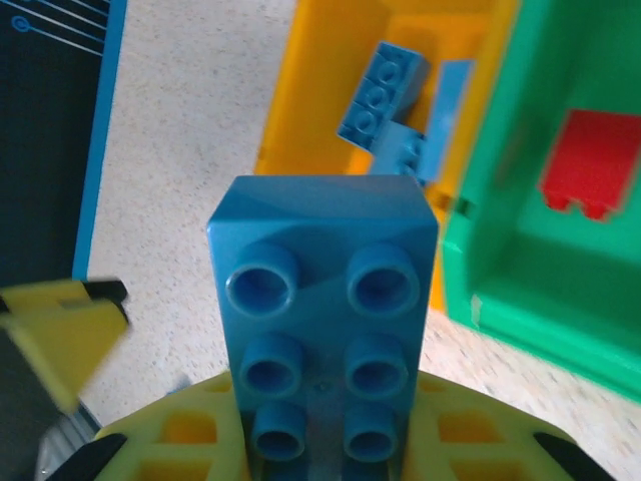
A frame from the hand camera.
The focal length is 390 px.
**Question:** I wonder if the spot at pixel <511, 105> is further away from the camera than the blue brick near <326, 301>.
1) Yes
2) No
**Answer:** 1) Yes

